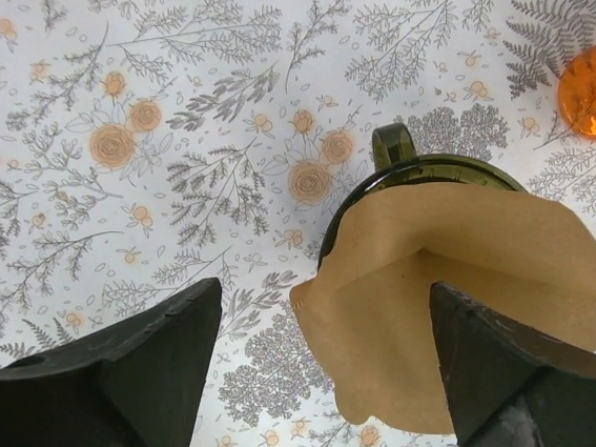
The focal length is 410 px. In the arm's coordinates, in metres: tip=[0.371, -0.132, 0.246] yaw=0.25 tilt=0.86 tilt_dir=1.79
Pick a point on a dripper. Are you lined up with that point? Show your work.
Dripper: at (395, 148)
Going straight down, the gripper lands at: (323, 289)
Offset right in the picture ~ 0.033 m
Offset up in the picture ~ 0.059 m
Picture right, in the arm's axes = (cos(yaw), sin(yaw)) = (cos(0.25), sin(0.25)) = (0.969, 0.247)
Picture up, in the arm's axes = (-sin(yaw), cos(yaw)) = (-0.247, 0.969)
Move = offset right * picture right + offset up * picture up = 0.033 * (0.969, 0.247) + 0.059 * (-0.247, 0.969) = (0.017, 0.065) m
Target = tip + move = (0.371, -0.132) + (0.017, 0.065) = (0.388, -0.067) m
Distance to move = sqrt(0.017**2 + 0.065**2) = 0.067 m
Lined up (within 0.02 m)? 0.067 >= 0.02, so no
